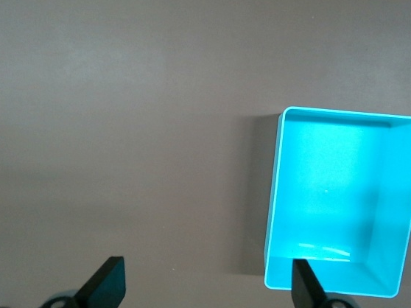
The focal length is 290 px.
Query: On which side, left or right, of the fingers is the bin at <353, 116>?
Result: Easy: right.
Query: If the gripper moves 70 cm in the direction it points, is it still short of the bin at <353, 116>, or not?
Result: no
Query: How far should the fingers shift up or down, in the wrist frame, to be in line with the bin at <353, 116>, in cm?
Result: Nudge it 9.9 cm up.
